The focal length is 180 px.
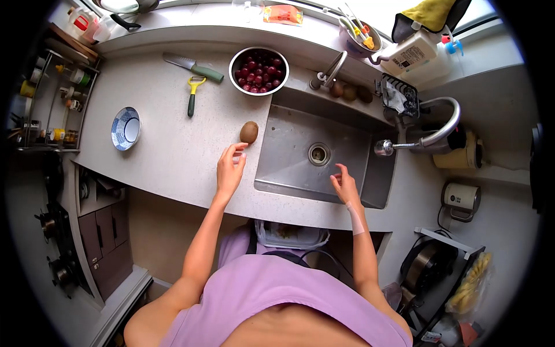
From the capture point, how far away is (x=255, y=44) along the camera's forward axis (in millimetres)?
471

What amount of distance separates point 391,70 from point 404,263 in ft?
2.982

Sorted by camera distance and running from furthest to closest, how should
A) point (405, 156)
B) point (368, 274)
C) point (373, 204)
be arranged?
point (373, 204), point (405, 156), point (368, 274)

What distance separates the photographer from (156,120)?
501mm

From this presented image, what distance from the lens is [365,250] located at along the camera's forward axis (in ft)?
1.264

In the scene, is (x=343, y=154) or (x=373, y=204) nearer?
(x=373, y=204)

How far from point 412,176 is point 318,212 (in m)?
0.499

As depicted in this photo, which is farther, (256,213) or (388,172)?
(388,172)

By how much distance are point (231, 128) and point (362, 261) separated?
0.537 m

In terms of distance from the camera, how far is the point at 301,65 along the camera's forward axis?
53.0cm

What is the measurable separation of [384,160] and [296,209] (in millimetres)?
481

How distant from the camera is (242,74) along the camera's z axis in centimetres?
48.9

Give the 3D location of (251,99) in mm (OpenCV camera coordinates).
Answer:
(-72, -221, 531)

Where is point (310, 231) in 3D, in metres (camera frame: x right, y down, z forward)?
(0.183, 0.311, 0.833)

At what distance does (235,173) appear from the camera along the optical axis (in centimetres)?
41.5

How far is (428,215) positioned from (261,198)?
893 millimetres

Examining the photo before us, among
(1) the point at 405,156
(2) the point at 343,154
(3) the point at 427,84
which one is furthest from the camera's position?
(2) the point at 343,154

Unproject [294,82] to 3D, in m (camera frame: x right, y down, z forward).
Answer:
(0.069, -0.296, 0.552)

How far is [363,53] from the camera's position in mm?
374

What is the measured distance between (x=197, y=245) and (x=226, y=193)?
0.140 meters

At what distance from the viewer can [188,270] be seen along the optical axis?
30.6cm

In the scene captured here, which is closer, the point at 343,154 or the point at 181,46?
the point at 181,46

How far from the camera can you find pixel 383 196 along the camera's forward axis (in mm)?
674
